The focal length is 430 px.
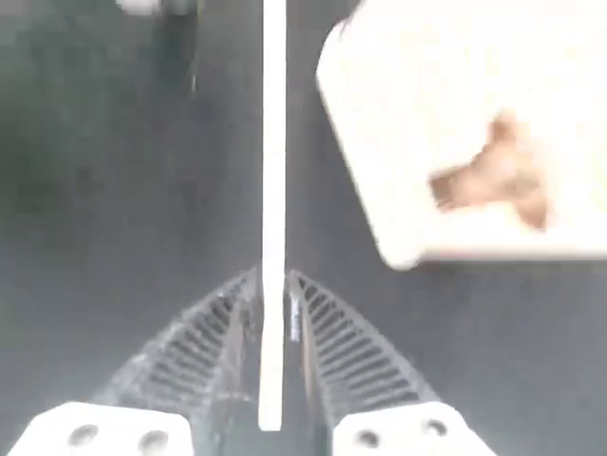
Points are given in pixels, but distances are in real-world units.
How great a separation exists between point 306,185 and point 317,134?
1.21 inches

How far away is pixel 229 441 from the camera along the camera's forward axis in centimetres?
23.7

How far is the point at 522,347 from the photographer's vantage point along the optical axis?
0.293 m

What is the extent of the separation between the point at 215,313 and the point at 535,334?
270 millimetres

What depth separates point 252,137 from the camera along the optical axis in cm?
24.2

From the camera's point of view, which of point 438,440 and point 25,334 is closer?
point 438,440

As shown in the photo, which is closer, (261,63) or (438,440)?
(438,440)

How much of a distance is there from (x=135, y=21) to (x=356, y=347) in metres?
0.211

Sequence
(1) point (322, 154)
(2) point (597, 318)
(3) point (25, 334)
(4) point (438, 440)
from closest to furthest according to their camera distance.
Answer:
1. (4) point (438, 440)
2. (3) point (25, 334)
3. (1) point (322, 154)
4. (2) point (597, 318)

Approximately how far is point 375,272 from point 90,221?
0.534 feet

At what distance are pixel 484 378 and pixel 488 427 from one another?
33 millimetres

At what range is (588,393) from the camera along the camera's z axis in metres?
0.309

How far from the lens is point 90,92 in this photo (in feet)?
0.728

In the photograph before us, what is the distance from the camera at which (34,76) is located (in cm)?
21.5

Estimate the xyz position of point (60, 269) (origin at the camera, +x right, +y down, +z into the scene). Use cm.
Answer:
(-11.9, 2.4, 21.6)

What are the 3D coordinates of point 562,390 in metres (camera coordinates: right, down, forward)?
(0.186, 0.118, 0.302)

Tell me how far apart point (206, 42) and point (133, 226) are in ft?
0.352

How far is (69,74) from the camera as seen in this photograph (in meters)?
0.219

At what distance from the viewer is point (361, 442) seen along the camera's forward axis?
0.077 meters

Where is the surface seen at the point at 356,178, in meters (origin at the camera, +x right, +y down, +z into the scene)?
(0.035, -0.027, 0.262)

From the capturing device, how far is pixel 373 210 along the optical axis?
263mm

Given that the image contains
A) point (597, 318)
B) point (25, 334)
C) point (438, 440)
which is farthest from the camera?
point (597, 318)

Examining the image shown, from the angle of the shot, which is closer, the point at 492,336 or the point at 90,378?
the point at 90,378
